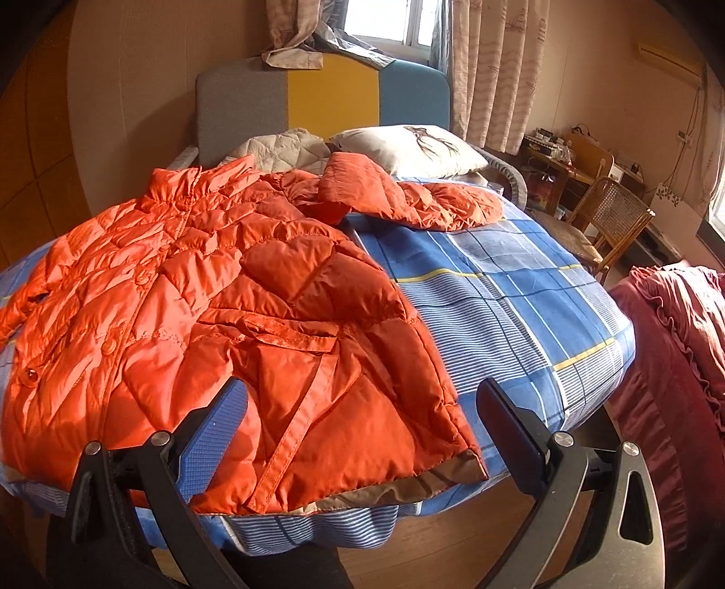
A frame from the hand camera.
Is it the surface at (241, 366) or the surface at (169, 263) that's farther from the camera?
The surface at (169, 263)
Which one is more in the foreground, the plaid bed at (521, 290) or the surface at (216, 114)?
The plaid bed at (521, 290)
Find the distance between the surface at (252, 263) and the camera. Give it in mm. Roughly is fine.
268 mm
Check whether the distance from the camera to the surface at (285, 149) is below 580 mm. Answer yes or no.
No
